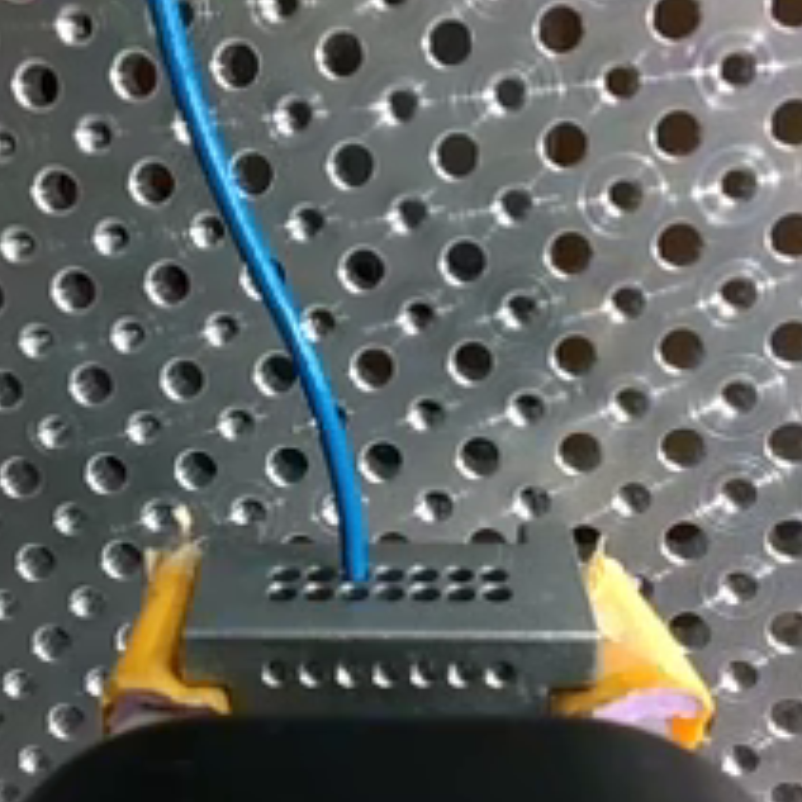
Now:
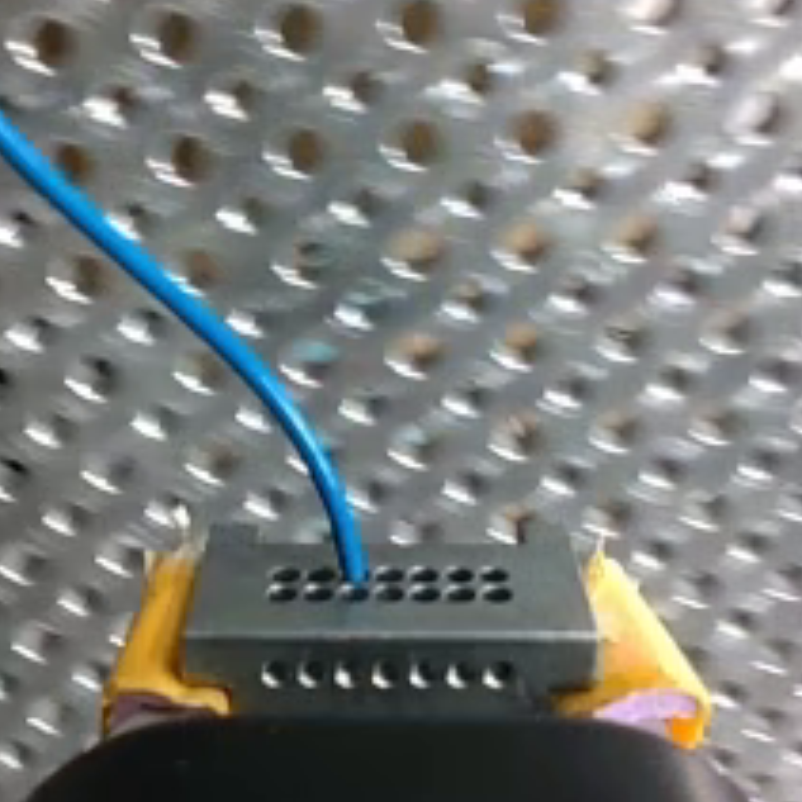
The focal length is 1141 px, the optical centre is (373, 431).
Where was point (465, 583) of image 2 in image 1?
on the gripper
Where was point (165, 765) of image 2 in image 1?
on the gripper
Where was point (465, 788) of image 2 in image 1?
on the gripper
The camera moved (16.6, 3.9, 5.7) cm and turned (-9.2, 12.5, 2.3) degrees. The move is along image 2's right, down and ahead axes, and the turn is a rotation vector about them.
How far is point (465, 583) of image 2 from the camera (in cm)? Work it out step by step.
Same point in image 1: it moves with the camera, so can't triangulate
Depth ≈ 12.7 cm
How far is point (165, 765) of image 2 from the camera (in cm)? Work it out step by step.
Same point in image 1: it moves with the camera, so can't triangulate
Depth ≈ 8.4 cm
